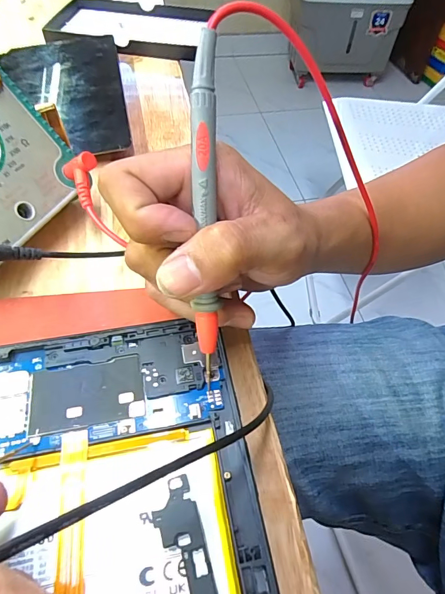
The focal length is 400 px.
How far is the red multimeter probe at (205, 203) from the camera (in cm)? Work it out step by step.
Endpoints: (207, 27), (207, 382)
Real size ≈ 14.9 cm
Apparent size = 382 − 27 = 355 px
Distance = focal length × real size ÷ apparent size = 400 × 14.9 ÷ 355 = 16.8 cm
